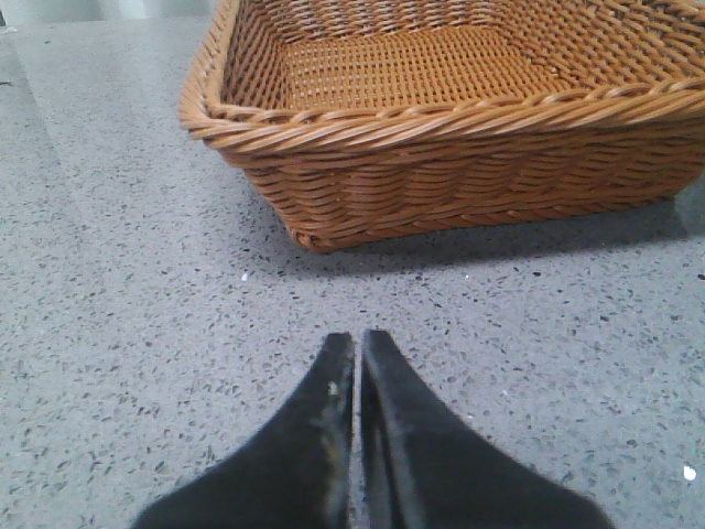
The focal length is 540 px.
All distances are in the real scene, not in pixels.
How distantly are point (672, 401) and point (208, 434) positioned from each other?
13.2cm

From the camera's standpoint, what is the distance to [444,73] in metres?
0.357

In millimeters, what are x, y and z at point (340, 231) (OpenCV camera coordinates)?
(-5, -4, 212)

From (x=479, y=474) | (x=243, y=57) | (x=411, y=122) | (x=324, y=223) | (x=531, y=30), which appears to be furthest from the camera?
(x=531, y=30)

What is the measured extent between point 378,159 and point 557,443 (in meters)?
0.100

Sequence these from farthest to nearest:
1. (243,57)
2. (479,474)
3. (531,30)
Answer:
(531,30) > (243,57) > (479,474)

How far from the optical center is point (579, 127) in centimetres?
17.2

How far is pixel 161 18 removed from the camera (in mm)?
580

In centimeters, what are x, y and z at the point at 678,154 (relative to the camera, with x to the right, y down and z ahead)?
(12.0, -3.2, 20.3)

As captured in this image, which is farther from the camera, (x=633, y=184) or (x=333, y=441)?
(x=633, y=184)

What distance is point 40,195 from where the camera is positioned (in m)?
0.273

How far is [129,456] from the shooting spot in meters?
0.150

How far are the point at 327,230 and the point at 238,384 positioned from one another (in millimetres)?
68

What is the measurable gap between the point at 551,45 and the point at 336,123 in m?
0.247

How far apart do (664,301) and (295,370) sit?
12.9 centimetres

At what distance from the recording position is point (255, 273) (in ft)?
0.698

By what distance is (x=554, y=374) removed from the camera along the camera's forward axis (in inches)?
6.56

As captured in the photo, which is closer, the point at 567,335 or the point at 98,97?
the point at 567,335

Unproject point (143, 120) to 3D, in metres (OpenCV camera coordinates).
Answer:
(-0.133, -0.077, 0.347)

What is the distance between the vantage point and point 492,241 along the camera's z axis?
22.3 centimetres

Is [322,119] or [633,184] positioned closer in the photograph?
[322,119]

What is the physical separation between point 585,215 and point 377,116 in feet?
0.383

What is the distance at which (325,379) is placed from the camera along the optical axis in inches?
3.52
